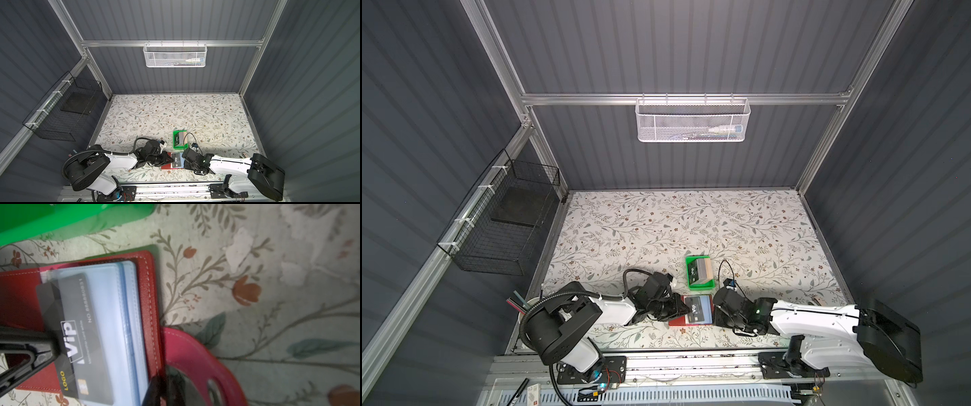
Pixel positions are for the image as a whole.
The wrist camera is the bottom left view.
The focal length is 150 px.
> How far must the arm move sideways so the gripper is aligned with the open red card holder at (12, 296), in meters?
For the open red card holder at (12, 296): 0.130 m to the left.
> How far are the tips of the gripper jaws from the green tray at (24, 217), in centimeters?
12.8 cm.
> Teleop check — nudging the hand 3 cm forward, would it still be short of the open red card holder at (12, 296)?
Yes
